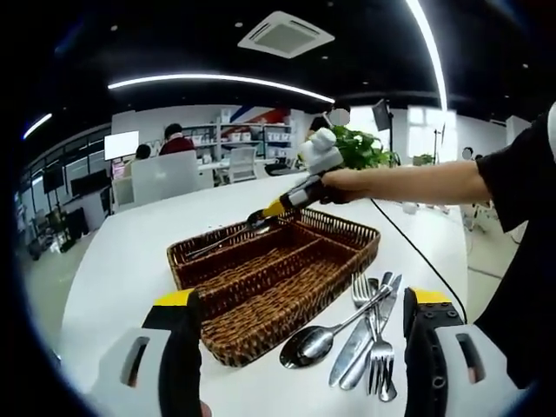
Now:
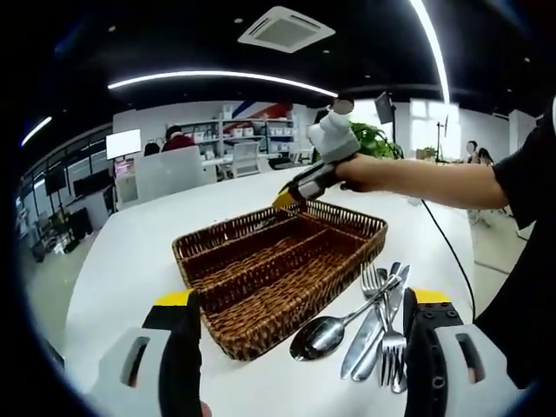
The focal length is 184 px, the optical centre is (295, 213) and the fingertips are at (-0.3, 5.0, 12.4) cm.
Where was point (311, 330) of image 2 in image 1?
[301, 338]
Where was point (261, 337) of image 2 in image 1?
[252, 345]
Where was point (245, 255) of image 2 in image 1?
[238, 263]
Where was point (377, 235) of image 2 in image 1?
[369, 246]
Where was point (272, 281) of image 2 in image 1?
[263, 289]
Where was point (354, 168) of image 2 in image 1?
[341, 178]
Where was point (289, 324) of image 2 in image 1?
[279, 333]
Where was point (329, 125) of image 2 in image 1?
[317, 139]
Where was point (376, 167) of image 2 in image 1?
[364, 176]
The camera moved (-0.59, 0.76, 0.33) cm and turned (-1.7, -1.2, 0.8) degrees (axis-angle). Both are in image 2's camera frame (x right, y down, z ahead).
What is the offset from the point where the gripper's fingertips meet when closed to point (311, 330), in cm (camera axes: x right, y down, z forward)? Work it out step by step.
Match in image 1: (301, 338)
Lens distortion: too large to triangulate
Depth: about 17.6 cm
Right of the camera: about 1.8 cm
Down from the camera: about 13.0 cm
Offset = (right, down, depth) - fingertips = (1.8, 13.0, 17.6) - (-0.3, 5.0, 12.4) = (2.1, 8.0, 5.2) cm
Would the fingertips close on that exact spot? no
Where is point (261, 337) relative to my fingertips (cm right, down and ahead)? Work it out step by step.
Match in image 1: (252, 345)
Lens distortion: too large to triangulate
Depth: about 14.6 cm
Right of the camera: about -3.3 cm
Down from the camera: about 11.9 cm
Offset = (right, down, depth) - fingertips = (-3.3, 11.9, 14.6) - (-0.3, 5.0, 12.4) = (-3.0, 6.9, 2.2) cm
Would the fingertips close on that exact spot? no
